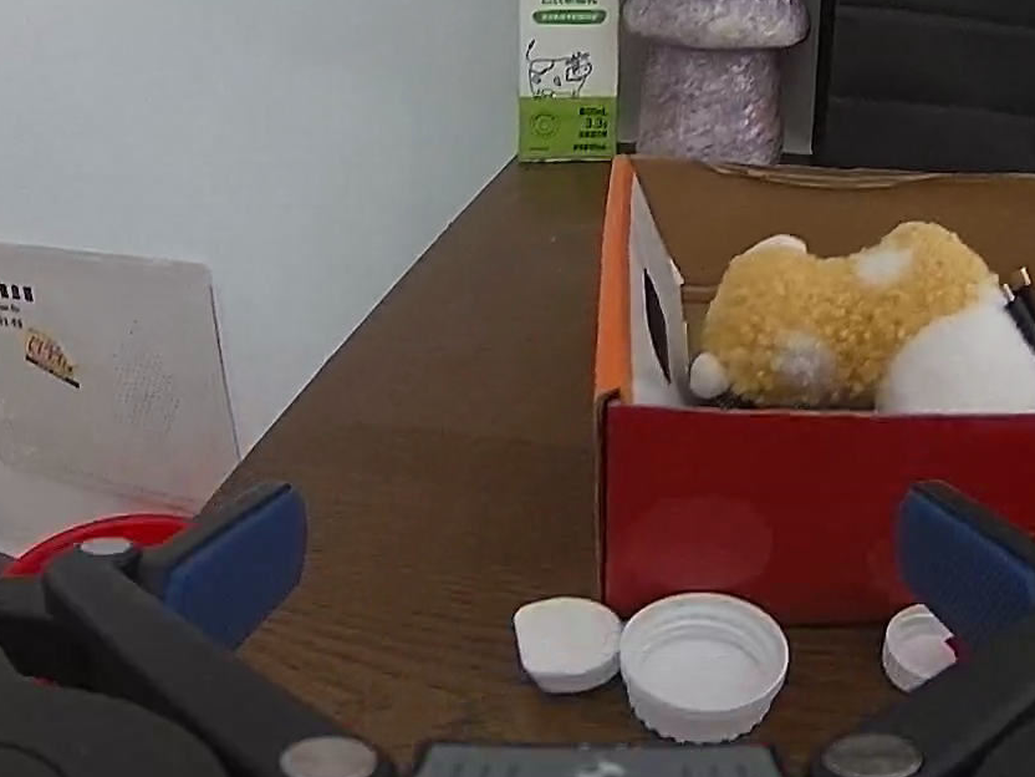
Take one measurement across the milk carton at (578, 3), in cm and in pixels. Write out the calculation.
True size ≈ 7.2 cm
Edges: (519, 3), (619, 4)
Size in pixels = sqrt((619 - 519)^2 + (4 - 3)^2) = 100 px
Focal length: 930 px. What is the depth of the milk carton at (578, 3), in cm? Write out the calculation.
Depth = focal length * true size / size in pixels = 930 * 7.2 / 100 = 67.0 cm
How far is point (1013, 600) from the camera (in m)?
0.099
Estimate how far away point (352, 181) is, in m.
0.831
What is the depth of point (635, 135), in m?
0.709
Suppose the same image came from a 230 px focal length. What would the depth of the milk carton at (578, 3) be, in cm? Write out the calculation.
Depth = focal length * true size / size in pixels = 230 * 7.2 / 100 = 16.6 cm
